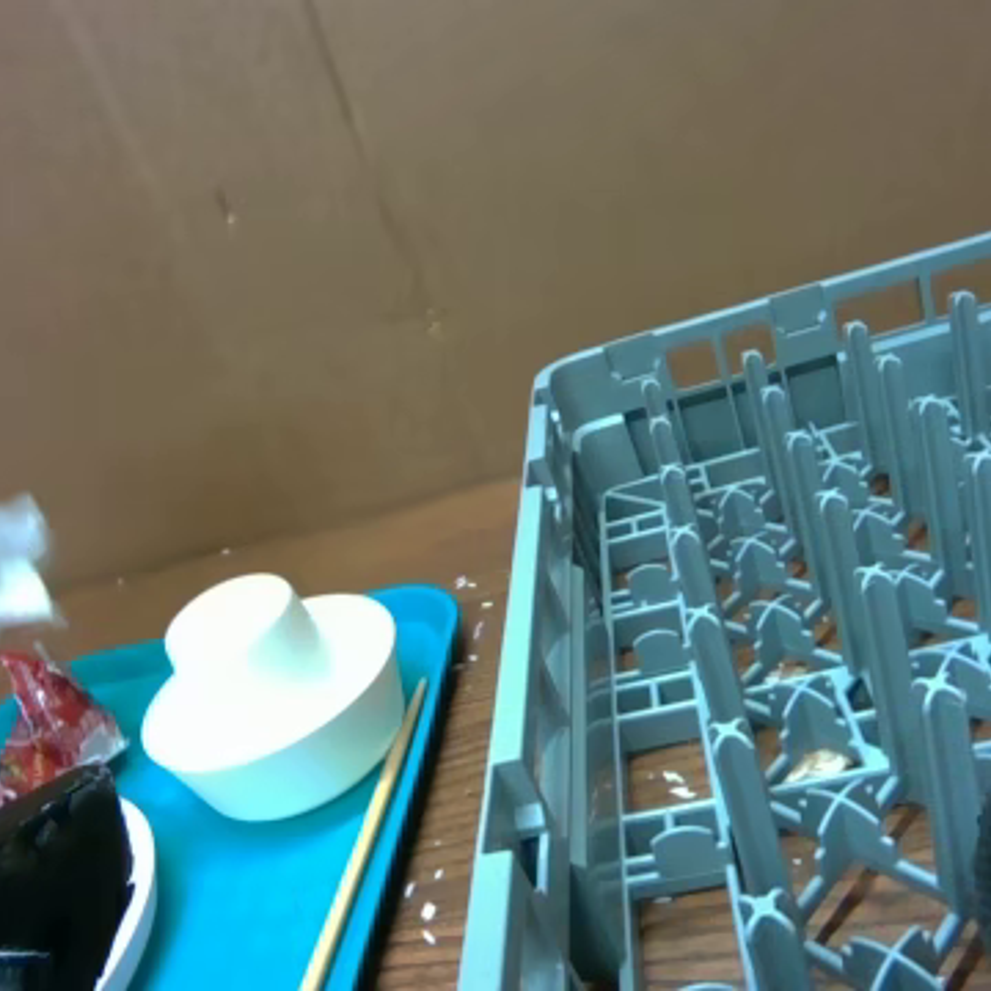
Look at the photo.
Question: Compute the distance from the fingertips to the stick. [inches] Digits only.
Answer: 12.7

